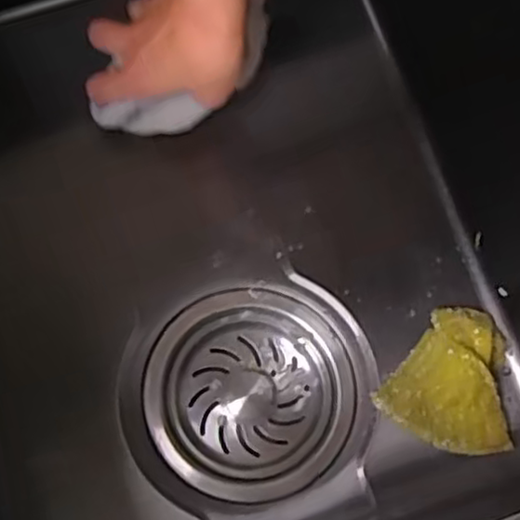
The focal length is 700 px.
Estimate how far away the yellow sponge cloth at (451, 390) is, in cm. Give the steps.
Endpoints: (450, 307), (450, 453)
True size: about 9.3 cm
Size in pixels = 453 - 307 = 146 px
Distance = focal length * true size / size in pixels = 700 * 9.3 / 146 = 44.6 cm
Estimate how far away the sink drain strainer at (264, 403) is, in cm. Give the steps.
Endpoints: (120, 381), (378, 381)
True size: about 17.8 cm
Size in pixels = 378 - 120 = 258 px
Distance = focal length * true size / size in pixels = 700 * 17.8 / 258 = 48.3 cm
